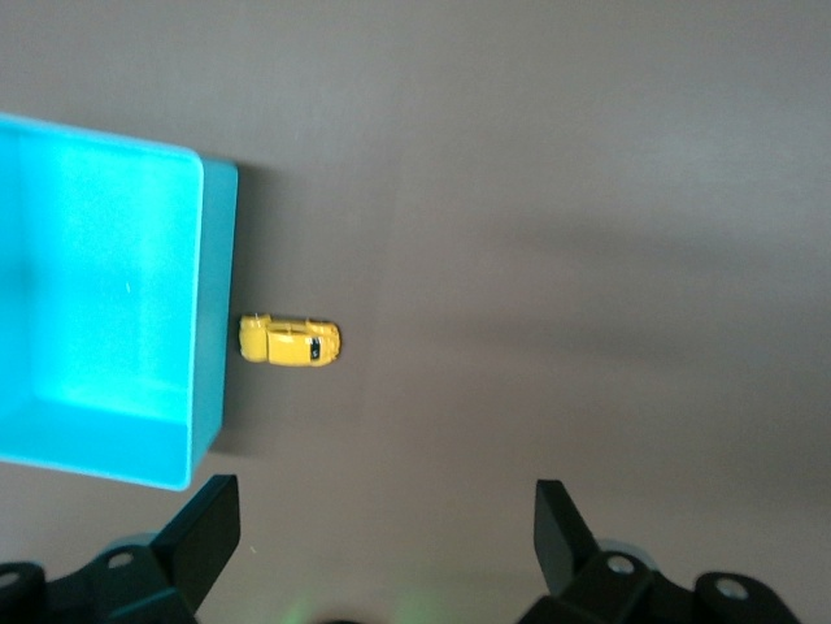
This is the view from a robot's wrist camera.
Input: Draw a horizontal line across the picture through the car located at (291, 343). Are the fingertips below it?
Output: Yes.
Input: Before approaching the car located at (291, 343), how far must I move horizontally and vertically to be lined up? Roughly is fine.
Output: 122 millimeters left and 4 millimeters up should do it.
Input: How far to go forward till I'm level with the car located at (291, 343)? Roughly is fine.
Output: Around 355 millimeters to go.
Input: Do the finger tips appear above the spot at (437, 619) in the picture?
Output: Yes.
